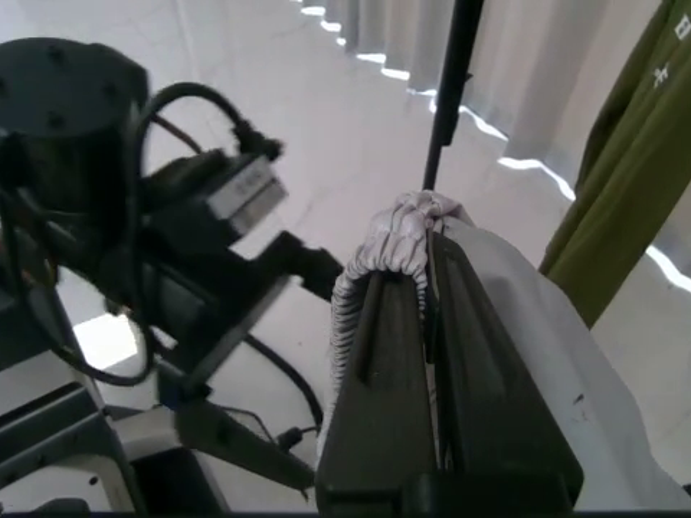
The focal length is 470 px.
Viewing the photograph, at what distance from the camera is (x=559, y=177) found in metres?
1.42

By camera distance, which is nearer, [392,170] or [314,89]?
[392,170]

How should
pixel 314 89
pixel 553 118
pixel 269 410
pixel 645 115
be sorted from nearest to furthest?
pixel 645 115 → pixel 269 410 → pixel 553 118 → pixel 314 89

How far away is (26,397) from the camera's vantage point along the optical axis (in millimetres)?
454

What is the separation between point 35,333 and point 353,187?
103.9 centimetres

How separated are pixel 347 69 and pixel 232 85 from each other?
0.47m

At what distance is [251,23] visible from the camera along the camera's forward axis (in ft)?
7.25

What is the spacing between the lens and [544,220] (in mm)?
1347

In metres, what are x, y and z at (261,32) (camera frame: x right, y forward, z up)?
(-0.381, 2.151, 1.035)

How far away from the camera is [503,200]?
140.3 centimetres

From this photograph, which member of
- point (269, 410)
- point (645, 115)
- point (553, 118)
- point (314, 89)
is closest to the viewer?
point (645, 115)

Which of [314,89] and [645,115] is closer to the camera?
[645,115]

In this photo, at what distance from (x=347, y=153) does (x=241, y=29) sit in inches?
41.63

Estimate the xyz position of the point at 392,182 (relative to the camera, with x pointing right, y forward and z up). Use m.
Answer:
(0.149, 1.457, 0.241)

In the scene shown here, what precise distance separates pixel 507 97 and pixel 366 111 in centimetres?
50.7

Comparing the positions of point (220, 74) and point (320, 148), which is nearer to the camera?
point (320, 148)

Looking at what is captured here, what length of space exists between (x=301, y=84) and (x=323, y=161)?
500 millimetres

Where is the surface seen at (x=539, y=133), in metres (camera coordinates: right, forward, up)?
(0.604, 1.410, 0.393)

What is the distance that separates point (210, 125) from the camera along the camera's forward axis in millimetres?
1678

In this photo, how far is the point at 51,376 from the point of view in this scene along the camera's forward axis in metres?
0.47

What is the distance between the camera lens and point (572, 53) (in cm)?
121.5

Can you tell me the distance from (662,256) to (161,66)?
194.1 centimetres

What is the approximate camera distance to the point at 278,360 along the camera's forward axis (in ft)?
3.46
